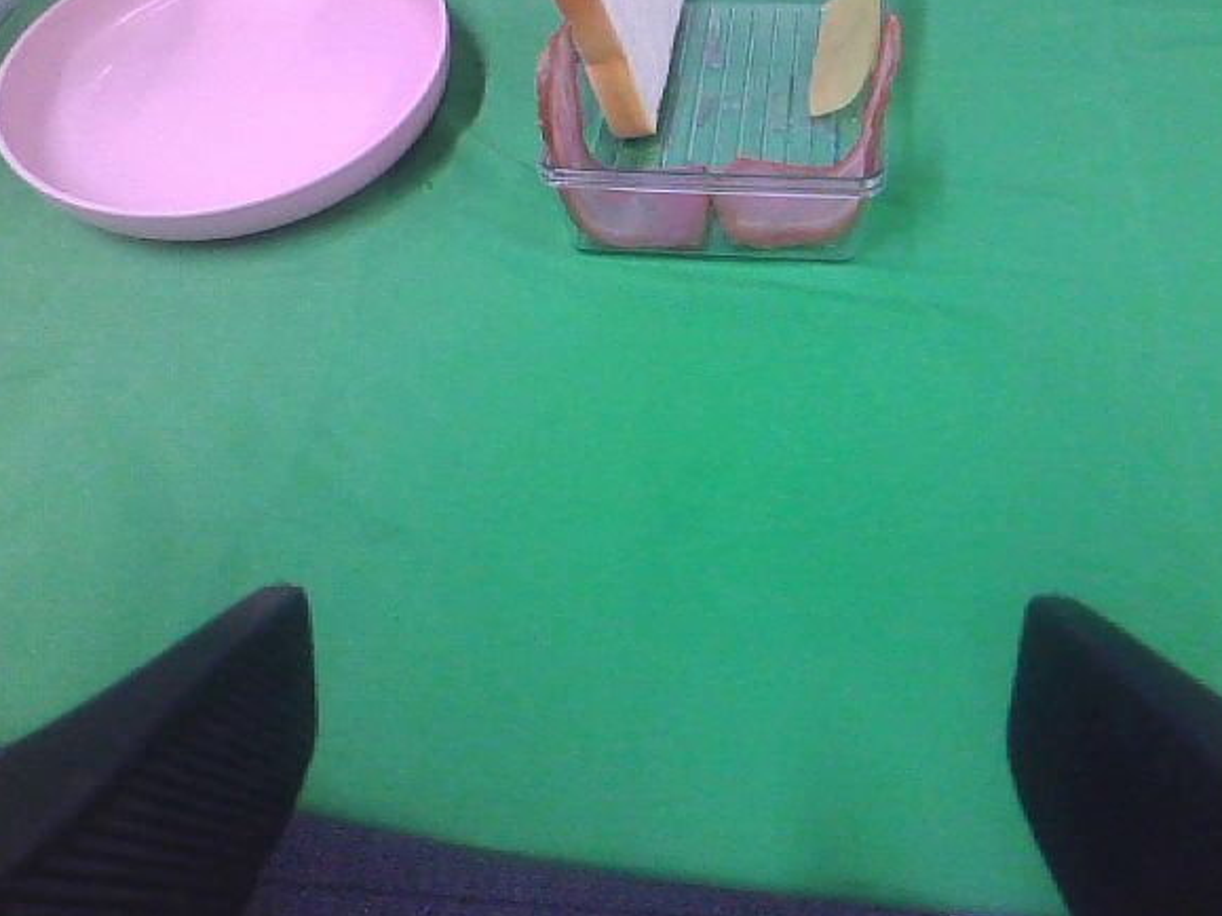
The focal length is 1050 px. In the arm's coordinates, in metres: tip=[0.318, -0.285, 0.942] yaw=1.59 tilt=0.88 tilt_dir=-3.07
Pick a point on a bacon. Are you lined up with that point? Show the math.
Bacon: at (615, 218)
Spot straight below the gripper: (702, 861)
Error right in the image ≈ -0.030 m
Error up in the image ≈ 0.235 m
Image right, in the arm's axes = (cos(yaw), sin(yaw)) = (cos(1.59), sin(1.59)) = (-0.019, 1.000)
Image up, in the arm's axes = (-sin(yaw), cos(yaw)) = (-1.000, -0.019)
Move = error right * image right + error up * image up = -0.030 * (-0.019, 1.000) + 0.235 * (-1.000, -0.019) = (-0.234, -0.034) m
New position = tip + move = (0.318, -0.285) + (-0.234, -0.034) = (0.084, -0.319) m
Distance to move = sqrt((-0.234)^2 + (-0.034)^2) = 0.236 m
Lined up (within 0.02 m)? 0.236 >= 0.02, so no
